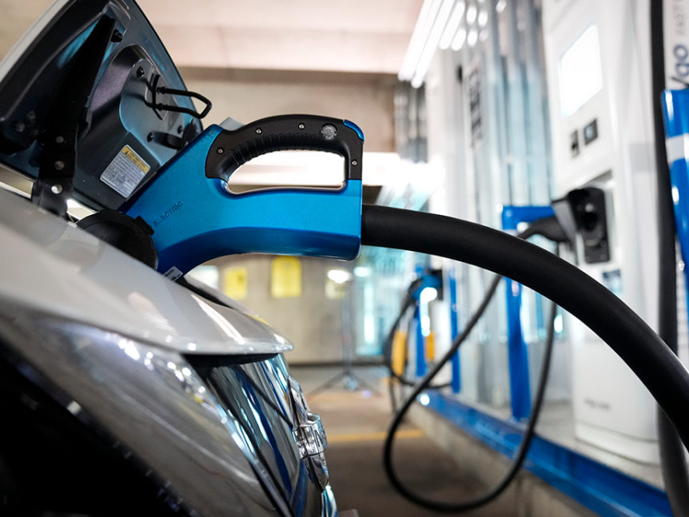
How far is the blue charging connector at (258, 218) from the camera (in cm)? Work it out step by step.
Endpoints: (119, 209), (361, 183)
Physical size: about 22.6 cm
Size in the image = sqrt((361 - 119)^2 + (209 - 183)^2) = 243 px
Focal length: about 490 px
Depth = focal length * physical size / size in the image = 490 * 22.6 / 243 = 45.6 cm
